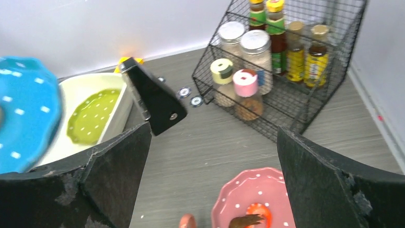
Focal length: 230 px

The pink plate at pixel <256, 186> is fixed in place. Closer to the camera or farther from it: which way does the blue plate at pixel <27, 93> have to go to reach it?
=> farther
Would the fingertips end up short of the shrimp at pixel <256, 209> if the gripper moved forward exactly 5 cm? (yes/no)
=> no
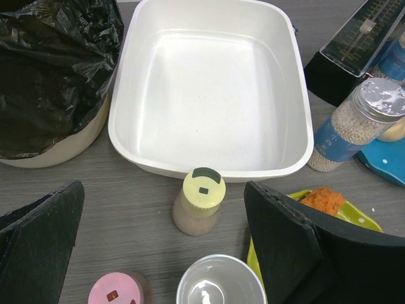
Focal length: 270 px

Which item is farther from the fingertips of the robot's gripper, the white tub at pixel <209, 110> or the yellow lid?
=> white tub
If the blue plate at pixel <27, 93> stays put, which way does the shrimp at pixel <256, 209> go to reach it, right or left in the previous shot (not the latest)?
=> left
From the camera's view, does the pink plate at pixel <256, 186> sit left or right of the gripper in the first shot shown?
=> right
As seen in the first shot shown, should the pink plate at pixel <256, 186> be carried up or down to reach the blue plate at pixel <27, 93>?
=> up
